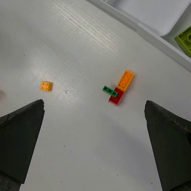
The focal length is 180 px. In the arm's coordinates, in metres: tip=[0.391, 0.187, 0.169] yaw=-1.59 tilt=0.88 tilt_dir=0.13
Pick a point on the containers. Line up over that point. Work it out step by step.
Containers: at (154, 2)
Going straight down, the gripper lands at: (113, 93)
Offset right in the image ~ 0.066 m
Offset up in the image ~ 0.146 m
Image right, in the arm's axes = (cos(yaw), sin(yaw)) = (cos(-1.59), sin(-1.59)) = (-0.019, -1.000)
Image up, in the arm's axes = (-sin(yaw), cos(yaw)) = (1.000, -0.019)
Move = offset right * image right + offset up * image up = 0.066 * (-0.019, -1.000) + 0.146 * (1.000, -0.019) = (0.145, -0.069) m
Goal = tip + move = (0.391, 0.187) + (0.145, -0.069) = (0.536, 0.118) m
Length of the move = sqrt(0.145**2 + (-0.069)**2) = 0.161 m
Lined up to begin with (within 0.02 m)? 0.161 >= 0.02, so no
